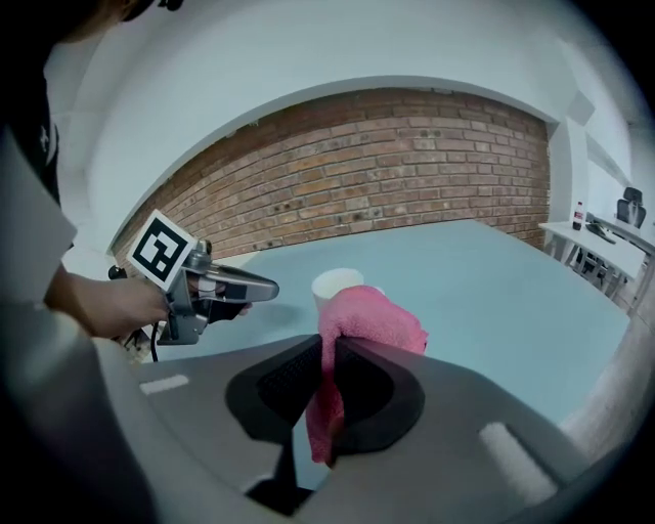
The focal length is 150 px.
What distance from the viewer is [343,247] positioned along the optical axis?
62.0cm

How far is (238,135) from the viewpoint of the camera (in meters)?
0.593

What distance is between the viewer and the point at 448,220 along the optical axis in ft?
2.173

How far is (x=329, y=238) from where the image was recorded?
766 mm

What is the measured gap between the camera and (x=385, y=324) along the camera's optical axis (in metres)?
0.101

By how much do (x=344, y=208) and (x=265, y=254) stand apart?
1.505 ft

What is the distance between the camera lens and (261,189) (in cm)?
71.1

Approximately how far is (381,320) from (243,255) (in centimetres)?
95.2

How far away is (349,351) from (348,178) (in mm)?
712

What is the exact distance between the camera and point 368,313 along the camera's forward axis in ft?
0.338

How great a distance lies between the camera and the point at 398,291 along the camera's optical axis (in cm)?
31.3

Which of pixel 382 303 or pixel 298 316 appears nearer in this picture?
pixel 382 303

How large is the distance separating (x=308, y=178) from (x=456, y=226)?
71.0 cm

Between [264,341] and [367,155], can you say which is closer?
[264,341]

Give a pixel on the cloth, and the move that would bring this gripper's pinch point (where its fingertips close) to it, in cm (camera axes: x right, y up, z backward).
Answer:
(370,317), offset (3.5, 1.4, 0.4)

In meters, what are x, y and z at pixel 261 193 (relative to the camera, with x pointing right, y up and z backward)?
(-0.353, 0.346, -0.721)

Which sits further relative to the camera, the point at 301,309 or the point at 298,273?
the point at 298,273

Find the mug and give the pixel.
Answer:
[336,282]

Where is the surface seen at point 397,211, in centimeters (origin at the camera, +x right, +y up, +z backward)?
(31.8, 23.8, -68.5)
